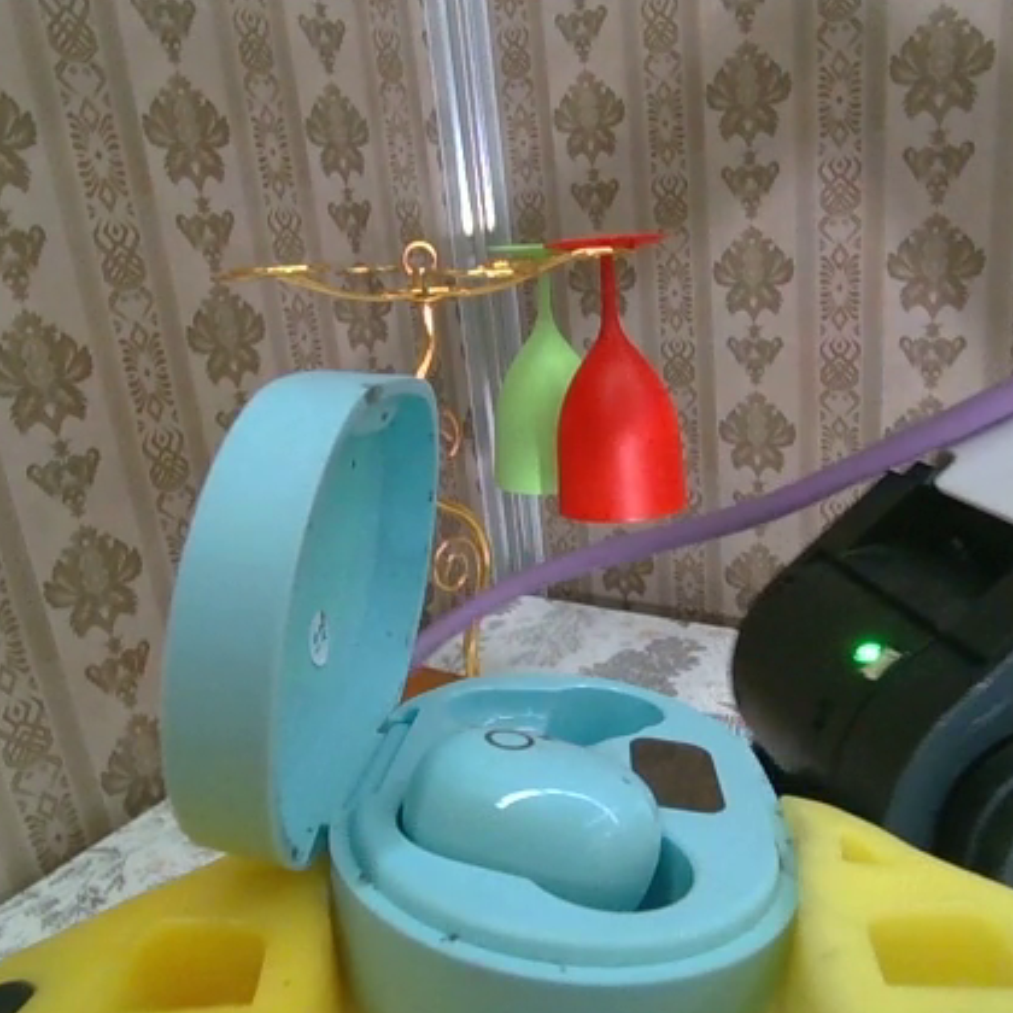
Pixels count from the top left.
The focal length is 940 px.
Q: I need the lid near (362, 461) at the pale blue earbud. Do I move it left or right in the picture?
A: right
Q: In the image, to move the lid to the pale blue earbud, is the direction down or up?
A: down
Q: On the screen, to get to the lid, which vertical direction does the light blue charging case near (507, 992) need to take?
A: up
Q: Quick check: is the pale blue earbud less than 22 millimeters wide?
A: Yes
